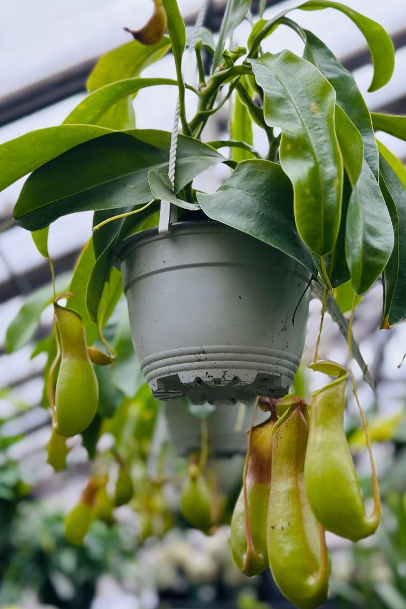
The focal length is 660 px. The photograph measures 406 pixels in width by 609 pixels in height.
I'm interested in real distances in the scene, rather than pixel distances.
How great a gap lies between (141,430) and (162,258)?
0.98 meters

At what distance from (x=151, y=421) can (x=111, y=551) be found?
2.86m

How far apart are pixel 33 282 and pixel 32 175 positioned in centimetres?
201

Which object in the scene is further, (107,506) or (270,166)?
(107,506)

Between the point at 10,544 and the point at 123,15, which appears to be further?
the point at 10,544

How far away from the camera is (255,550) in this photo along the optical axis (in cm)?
52

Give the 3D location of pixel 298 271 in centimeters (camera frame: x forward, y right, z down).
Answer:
(61, 9, -3)

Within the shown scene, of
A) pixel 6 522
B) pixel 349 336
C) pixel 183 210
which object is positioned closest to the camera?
pixel 349 336

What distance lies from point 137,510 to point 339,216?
176 centimetres

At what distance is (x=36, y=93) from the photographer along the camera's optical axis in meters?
1.84

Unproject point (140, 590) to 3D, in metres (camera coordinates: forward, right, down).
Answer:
(5.02, -0.47, 2.16)

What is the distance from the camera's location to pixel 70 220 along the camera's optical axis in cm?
232

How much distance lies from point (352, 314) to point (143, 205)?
29 centimetres

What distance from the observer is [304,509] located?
0.45 meters

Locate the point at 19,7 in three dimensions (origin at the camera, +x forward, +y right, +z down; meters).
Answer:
(1.62, -0.45, -0.73)

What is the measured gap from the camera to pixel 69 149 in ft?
2.03

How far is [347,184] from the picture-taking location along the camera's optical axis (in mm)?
518

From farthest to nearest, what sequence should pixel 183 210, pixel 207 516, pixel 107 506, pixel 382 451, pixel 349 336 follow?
pixel 382 451, pixel 107 506, pixel 207 516, pixel 183 210, pixel 349 336

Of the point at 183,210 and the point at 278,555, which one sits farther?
the point at 183,210

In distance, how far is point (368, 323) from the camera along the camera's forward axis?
443 cm

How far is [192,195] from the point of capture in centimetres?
69

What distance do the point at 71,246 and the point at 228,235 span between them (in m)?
1.93

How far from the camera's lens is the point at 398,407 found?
4.92 m
